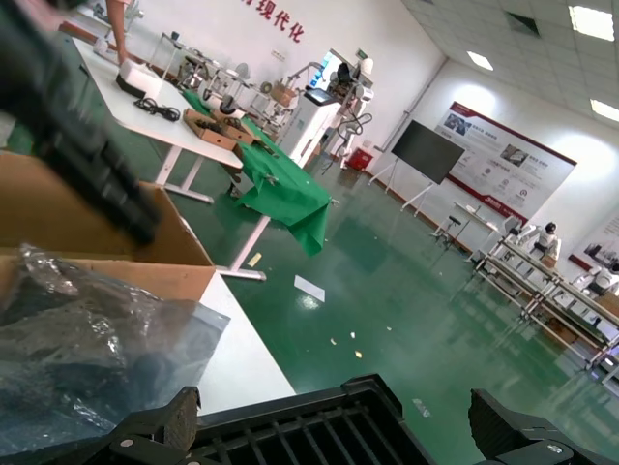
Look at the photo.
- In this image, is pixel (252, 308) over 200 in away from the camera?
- no
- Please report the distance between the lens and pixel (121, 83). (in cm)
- 169.3 cm
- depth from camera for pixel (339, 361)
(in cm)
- 220.6 cm
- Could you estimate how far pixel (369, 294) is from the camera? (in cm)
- 331.7 cm
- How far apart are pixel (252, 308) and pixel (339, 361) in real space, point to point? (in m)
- 0.594 m
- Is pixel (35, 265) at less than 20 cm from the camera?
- no
